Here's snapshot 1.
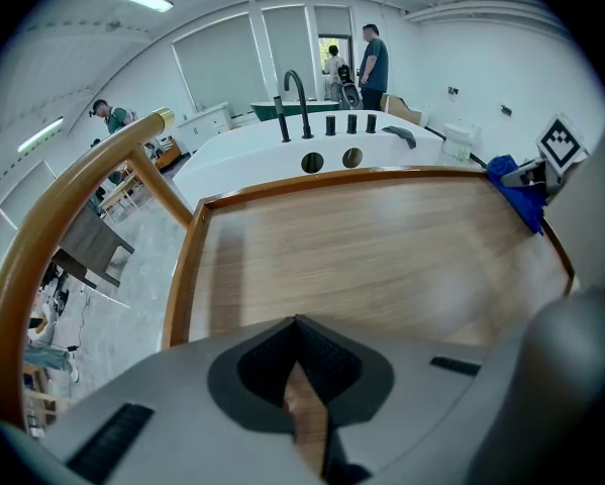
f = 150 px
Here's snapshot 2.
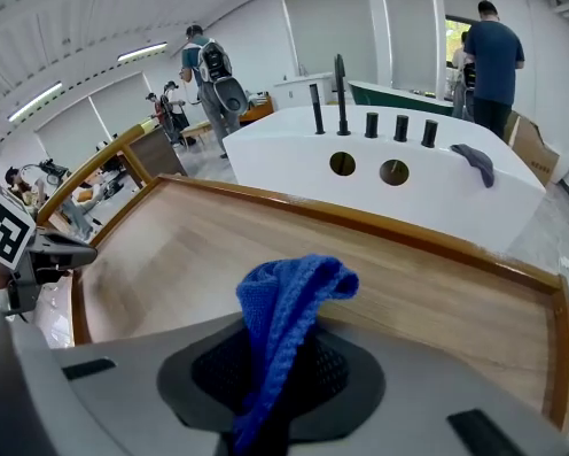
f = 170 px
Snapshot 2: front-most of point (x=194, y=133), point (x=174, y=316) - point (x=174, y=316)
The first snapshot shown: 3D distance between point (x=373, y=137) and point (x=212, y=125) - 303 cm
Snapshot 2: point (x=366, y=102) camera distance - 173 cm
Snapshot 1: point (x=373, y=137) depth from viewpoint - 60 cm
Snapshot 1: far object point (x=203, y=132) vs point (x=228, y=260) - point (x=203, y=132)
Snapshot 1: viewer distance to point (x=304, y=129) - 58 cm
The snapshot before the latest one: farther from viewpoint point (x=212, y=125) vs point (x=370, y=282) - point (x=212, y=125)
